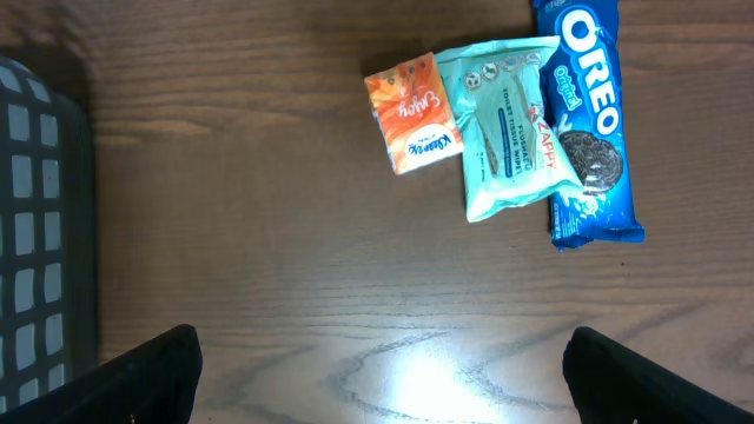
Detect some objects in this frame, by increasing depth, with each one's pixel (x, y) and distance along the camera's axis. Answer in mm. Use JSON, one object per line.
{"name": "blue Oreo cookie pack", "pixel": [582, 80], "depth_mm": 255}
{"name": "light blue plastic packet", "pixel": [513, 158], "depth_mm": 258}
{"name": "dark gray plastic basket", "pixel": [47, 296], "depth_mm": 262}
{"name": "orange tissue packet", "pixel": [412, 111], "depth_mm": 271}

